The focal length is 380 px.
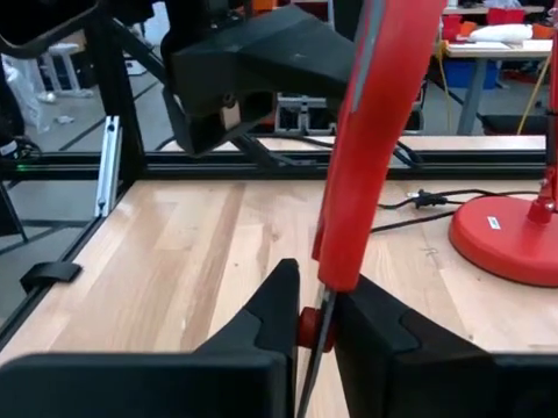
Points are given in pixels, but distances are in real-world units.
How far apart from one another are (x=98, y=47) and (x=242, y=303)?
0.387 meters

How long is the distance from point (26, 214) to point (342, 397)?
7.442ft

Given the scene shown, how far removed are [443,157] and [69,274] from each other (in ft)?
1.813

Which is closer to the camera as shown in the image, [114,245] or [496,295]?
[496,295]

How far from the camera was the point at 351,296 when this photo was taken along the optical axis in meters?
0.081

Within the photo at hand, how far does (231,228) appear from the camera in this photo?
0.481 metres

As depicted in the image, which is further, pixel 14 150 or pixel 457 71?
pixel 457 71

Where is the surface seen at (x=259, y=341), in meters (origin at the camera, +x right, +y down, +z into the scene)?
(-0.003, 0.022, 0.061)

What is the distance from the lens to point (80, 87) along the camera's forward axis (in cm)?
350.7

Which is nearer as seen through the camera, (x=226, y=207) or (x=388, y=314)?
(x=388, y=314)

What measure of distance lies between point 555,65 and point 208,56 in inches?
18.24

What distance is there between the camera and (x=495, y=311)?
1.167ft

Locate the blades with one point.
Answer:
[316, 352]

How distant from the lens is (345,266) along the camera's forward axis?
0.079m

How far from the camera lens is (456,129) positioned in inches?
97.88

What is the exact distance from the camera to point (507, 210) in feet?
1.480

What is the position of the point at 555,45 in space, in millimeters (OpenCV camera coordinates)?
(319, -188, 436)

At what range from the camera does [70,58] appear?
3.378m
